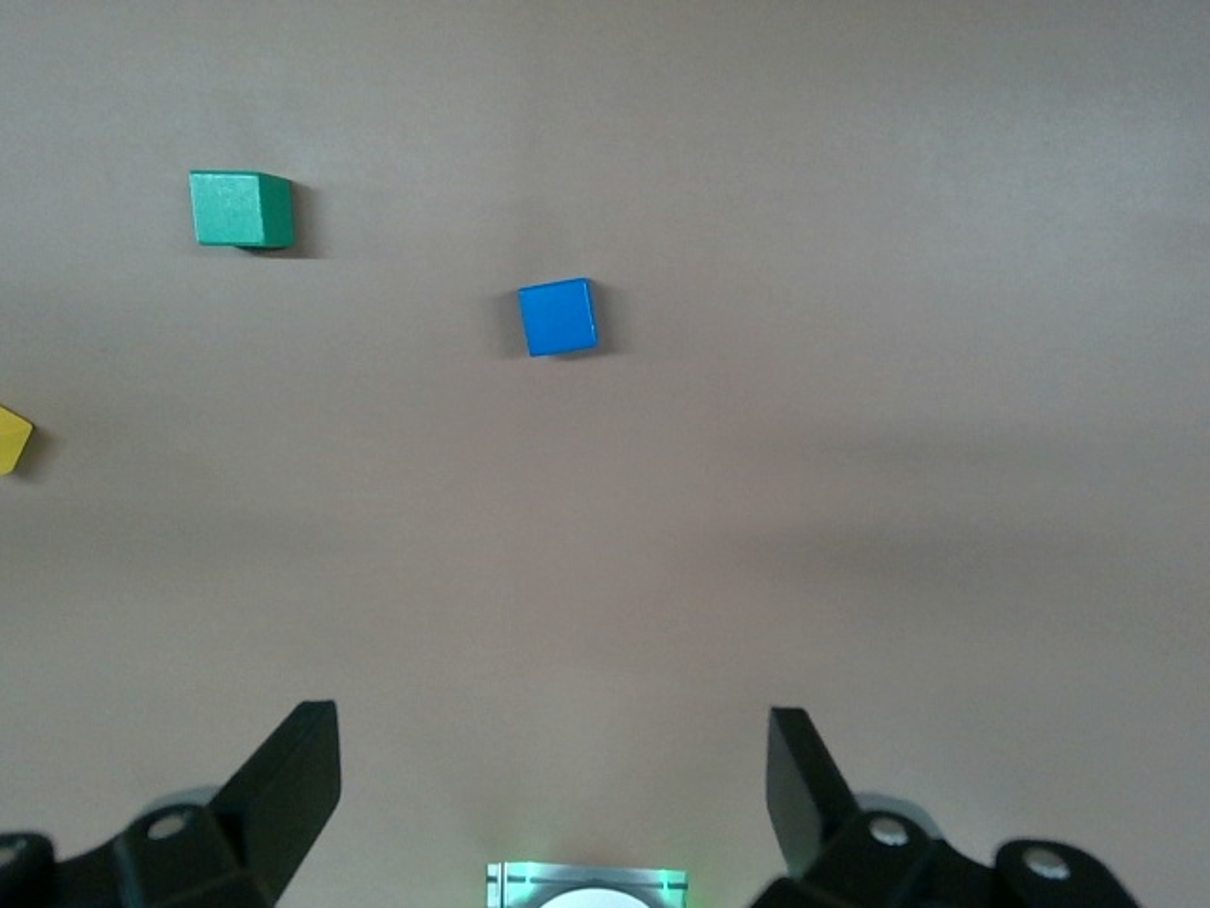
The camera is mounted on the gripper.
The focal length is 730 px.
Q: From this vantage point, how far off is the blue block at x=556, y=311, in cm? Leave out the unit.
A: 52.1
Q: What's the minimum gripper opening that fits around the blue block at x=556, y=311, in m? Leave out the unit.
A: 0.049
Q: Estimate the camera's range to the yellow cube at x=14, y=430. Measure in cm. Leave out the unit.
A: 57.9
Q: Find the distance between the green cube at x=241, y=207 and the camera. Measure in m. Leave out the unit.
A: 0.501
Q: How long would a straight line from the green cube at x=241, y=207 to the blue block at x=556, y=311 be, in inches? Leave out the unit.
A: 9.0
